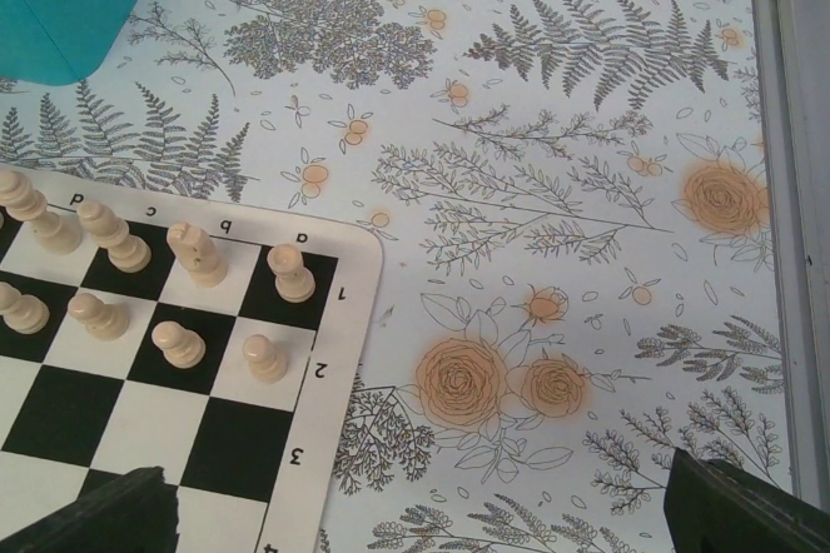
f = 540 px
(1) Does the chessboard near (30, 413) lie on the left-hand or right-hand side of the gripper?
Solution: left
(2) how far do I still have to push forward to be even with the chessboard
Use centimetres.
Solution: 10.4 centimeters
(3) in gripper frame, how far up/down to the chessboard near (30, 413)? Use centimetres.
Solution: down: 6.3 centimeters
